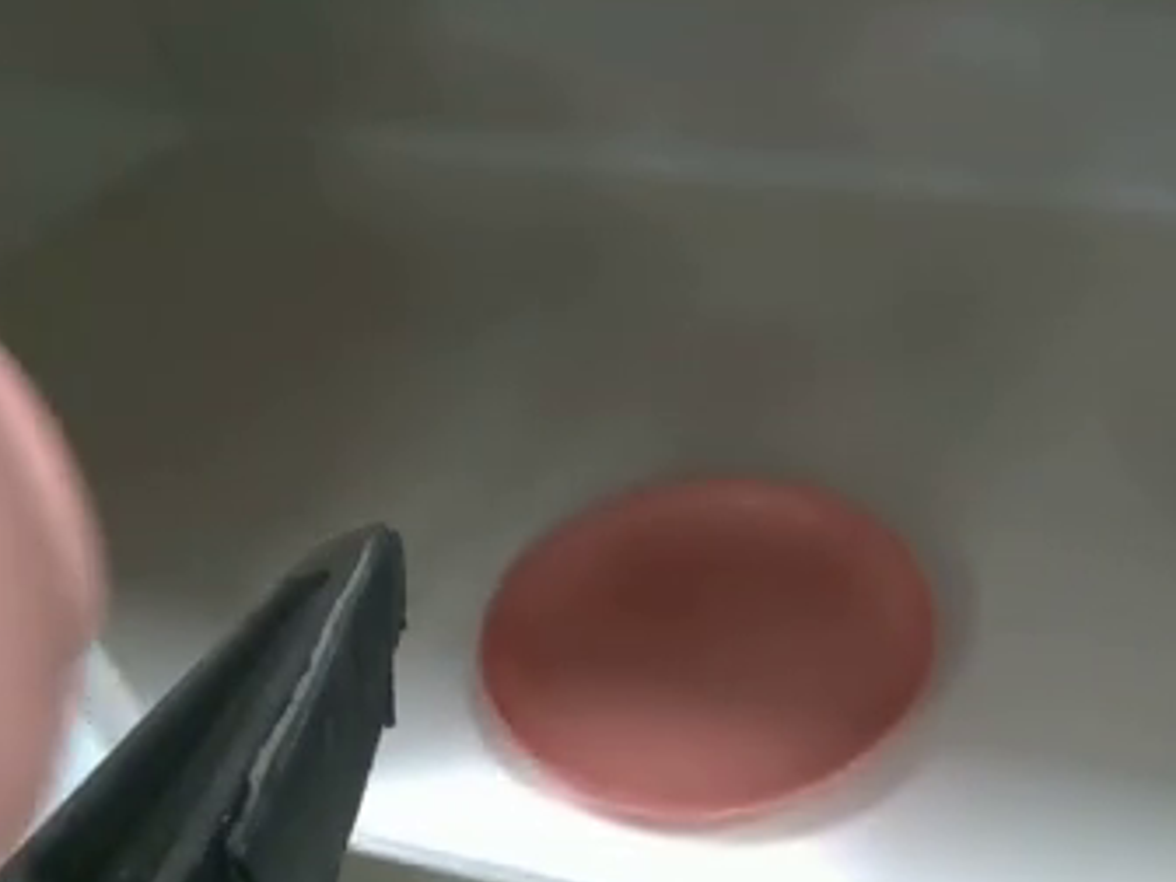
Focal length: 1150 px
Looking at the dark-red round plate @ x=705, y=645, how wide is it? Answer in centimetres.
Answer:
17.3cm
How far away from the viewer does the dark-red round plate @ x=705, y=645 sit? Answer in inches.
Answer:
17.0in
